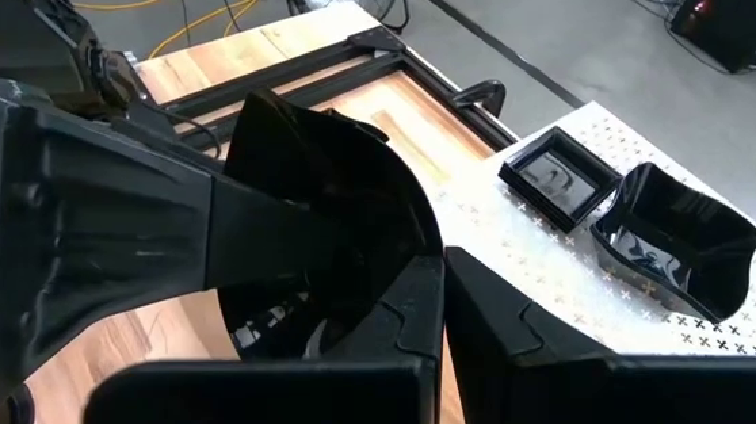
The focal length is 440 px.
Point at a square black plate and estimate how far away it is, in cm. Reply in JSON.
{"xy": [561, 178], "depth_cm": 31.0}
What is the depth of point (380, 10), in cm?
213.3
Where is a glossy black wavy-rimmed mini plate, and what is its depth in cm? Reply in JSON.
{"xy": [678, 243], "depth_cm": 30.0}
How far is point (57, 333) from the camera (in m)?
0.089
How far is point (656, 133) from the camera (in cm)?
201.1
